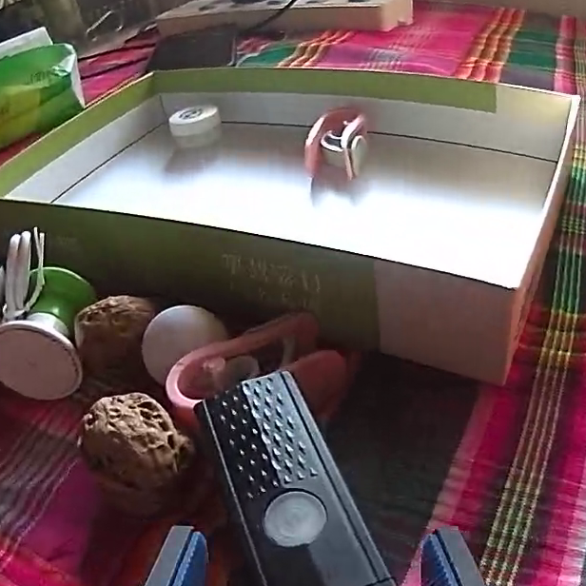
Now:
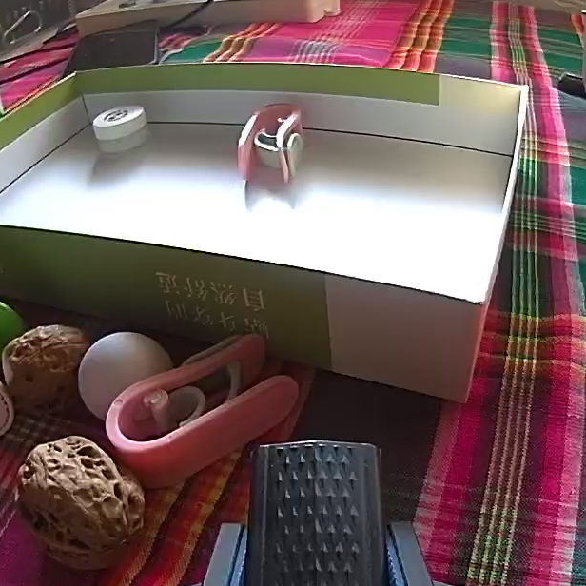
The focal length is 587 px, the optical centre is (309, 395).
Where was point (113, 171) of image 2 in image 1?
[188, 165]
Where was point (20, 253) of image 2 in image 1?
[96, 233]
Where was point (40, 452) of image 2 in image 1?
[104, 402]
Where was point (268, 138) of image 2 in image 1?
[334, 139]
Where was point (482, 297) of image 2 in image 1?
[518, 284]
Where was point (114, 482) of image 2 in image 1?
[169, 433]
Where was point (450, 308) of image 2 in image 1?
[489, 294]
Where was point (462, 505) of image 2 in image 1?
[488, 479]
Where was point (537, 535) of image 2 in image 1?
[556, 512]
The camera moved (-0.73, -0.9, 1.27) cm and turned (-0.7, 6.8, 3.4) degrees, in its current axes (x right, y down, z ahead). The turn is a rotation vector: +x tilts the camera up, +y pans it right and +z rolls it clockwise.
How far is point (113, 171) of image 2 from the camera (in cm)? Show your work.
Match in image 1: (188, 165)
Lens distortion: too large to triangulate
Depth by eye ≈ 25.5 cm
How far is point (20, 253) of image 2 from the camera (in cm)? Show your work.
Match in image 1: (96, 233)
Lens distortion: too large to triangulate
Depth by eye ≈ 17.4 cm
